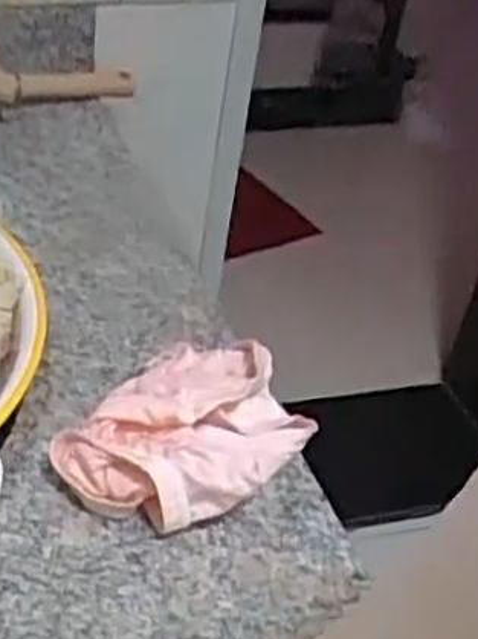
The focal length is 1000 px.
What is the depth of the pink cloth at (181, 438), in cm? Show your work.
Opposite edges: (72, 493), (270, 352)
Actual span ≈ 13.5 cm
Apparent span = √((270 − 72)² + (493 − 352)²) = 243 px
Depth = focal length × actual span / apparent span = 1000 × 13.5 / 243 = 55.6 cm
